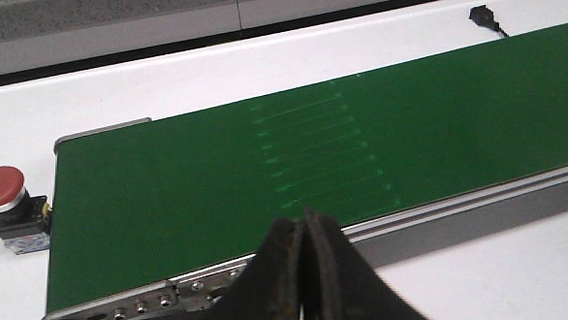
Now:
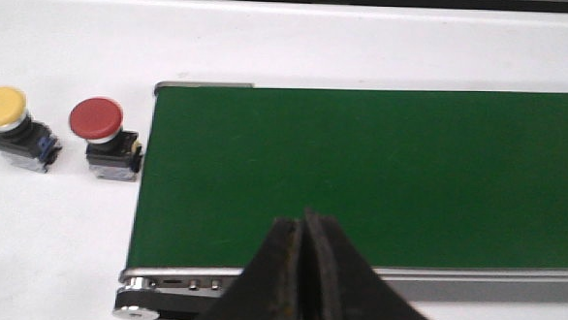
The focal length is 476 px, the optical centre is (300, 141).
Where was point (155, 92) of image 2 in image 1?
[55, 149]
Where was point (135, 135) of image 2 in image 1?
[44, 198]
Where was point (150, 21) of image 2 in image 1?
[50, 98]
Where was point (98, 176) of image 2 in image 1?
[16, 251]
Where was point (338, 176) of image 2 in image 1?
[247, 176]
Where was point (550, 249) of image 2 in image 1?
[450, 185]
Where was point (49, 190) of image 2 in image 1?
out of view
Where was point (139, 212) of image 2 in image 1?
[53, 260]
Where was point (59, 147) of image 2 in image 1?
out of view
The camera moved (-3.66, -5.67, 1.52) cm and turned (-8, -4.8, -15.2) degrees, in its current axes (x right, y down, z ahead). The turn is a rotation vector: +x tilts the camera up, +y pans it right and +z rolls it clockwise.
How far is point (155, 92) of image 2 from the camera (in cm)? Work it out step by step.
In image 1: (55, 149)
Lens distortion: small
Corrected for the turn = (55, 149) rotated by (8, 4.8, 15.2) degrees = (114, 26)
Shift in y = 26 - 92 = -66 px
Pixels from centre = 26 - 141 = -115 px
Depth = (focal length * move down - pixels from centre * move ahead) / shift = (476 * (-5.67) - (-115) * 1.52) / (-66) = (-2698.92 - (-174.8)) / (-66) = -2524.12 / (-66) = 38.2 cm
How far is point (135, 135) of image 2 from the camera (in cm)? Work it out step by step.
In image 1: (44, 198)
Lens distortion: small
Corrected for the turn = (44, 198) rotated by (8, 4.8, 15.2) degrees = (95, 70)
Shift in y = 70 - 135 = -65 px
Pixels from centre = 70 - 141 = -71 px
Depth = (focal length * move down - pixels from centre * move ahead) / shift = (476 * (-5.67) - (-71) * 1.52) / (-65) = (-2698.92 - (-107.92)) / (-65) = -2591 / (-65) = 39.9 cm
